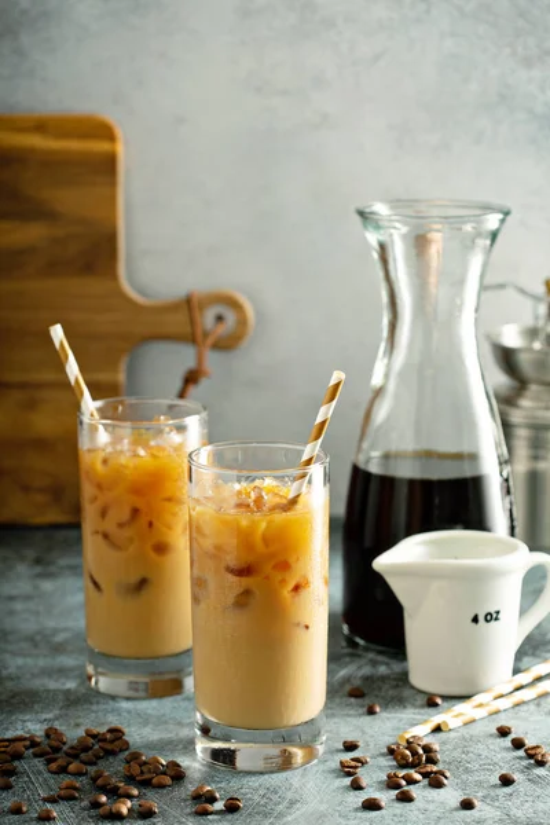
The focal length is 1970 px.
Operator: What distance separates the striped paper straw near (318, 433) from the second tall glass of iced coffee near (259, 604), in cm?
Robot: I get 8.5 centimetres.
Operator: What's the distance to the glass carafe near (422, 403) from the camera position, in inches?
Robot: Roughly 42.0 inches from the viewpoint.
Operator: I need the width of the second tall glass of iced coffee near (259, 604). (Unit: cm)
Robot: Somewhere near 6.3 centimetres.
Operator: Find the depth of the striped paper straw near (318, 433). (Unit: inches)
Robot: Close to 36.6 inches.
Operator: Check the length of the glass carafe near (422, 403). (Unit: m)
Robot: Roughly 0.242 metres at its longest.
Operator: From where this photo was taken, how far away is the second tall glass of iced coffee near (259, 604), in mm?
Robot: It's about 919 millimetres away.
